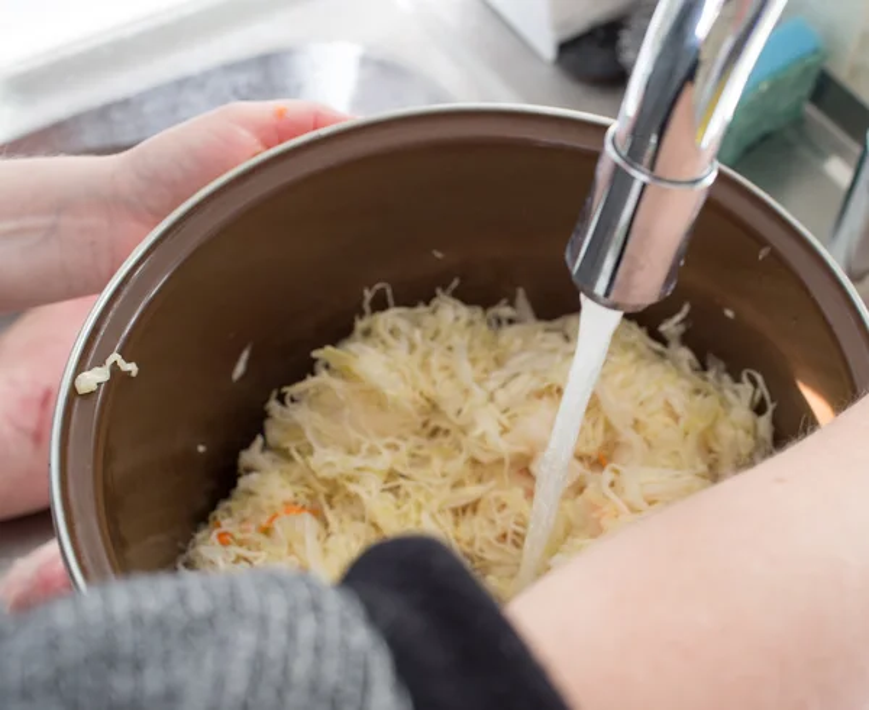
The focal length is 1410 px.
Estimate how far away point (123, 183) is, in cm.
47.2
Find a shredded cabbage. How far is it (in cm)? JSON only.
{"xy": [477, 441], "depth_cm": 46.4}
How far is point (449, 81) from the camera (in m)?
0.553
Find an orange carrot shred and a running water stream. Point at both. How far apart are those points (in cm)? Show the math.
Orange carrot shred: at (284, 512), depth ≈ 45.2 cm
Running water stream: at (565, 432), depth ≈ 40.6 cm
Difference across the image ≈ 9.0 cm
Depth difference = 45.2 - 40.6 = 4.6 cm
Distance = sqrt(difference across the image^2 + depth difference^2) = sqrt(9.0^2 + 4.6^2) = 10.1 cm
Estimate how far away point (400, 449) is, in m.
0.466
